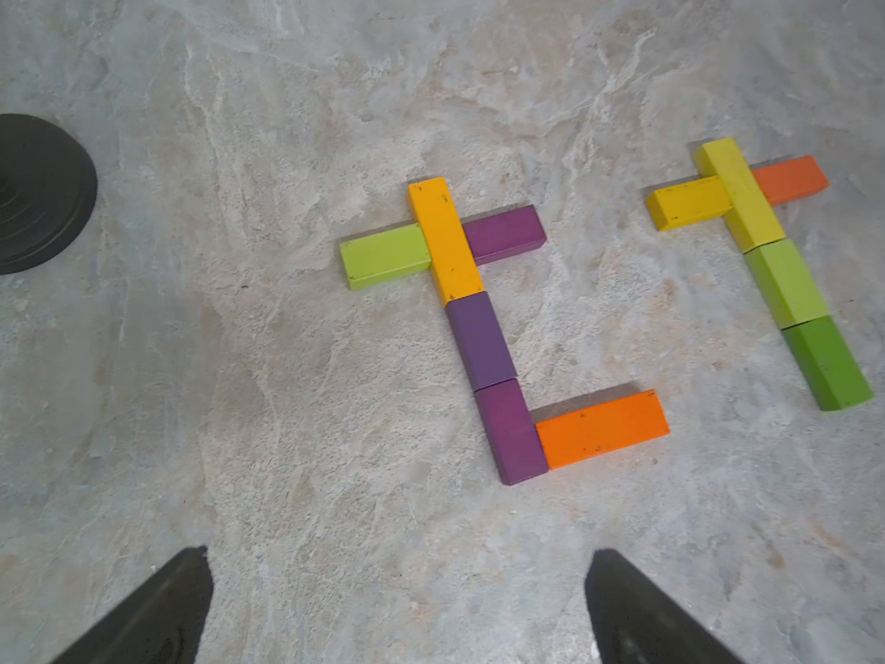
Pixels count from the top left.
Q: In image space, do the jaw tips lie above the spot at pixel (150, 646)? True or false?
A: True.
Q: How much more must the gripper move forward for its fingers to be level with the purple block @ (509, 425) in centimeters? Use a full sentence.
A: The along-axis distance from the fingertips to the purple block @ (509, 425) works out to 14.9 cm.
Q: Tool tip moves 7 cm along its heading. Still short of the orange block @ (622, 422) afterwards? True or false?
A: true
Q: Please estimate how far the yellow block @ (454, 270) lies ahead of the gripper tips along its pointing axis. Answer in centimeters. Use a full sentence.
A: The axial distance from the jaws to the yellow block @ (454, 270) is 21.4 cm.
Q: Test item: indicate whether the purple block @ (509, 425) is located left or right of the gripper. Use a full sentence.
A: With respect to the fingers, the purple block @ (509, 425) is located on the right.
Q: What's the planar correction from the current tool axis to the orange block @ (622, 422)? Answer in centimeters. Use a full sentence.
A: Aligning the claw with the orange block @ (622, 422) in the gripper's frame takes 14.2 cm to the right and 8.8 cm down.
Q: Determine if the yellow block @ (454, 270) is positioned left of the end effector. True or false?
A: false
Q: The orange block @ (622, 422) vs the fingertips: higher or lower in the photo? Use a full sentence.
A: In the photo, the orange block @ (622, 422) appears higher than the fingertips.
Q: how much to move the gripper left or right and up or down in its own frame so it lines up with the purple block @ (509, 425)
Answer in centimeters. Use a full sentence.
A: To center the purple block @ (509, 425) on the tool axis, the gripper moves 6.7 cm to the right and 8.6 cm down.
